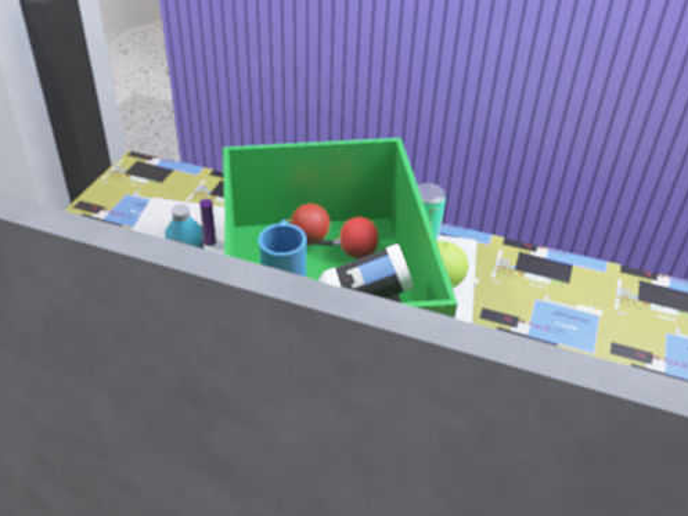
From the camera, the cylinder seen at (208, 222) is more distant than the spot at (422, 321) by 0.89m.
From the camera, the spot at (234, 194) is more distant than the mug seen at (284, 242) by 0.19m.
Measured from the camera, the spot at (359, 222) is 1.24m away.
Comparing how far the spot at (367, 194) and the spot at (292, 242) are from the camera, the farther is the spot at (367, 194).
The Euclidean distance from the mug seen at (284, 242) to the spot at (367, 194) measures 0.27m.
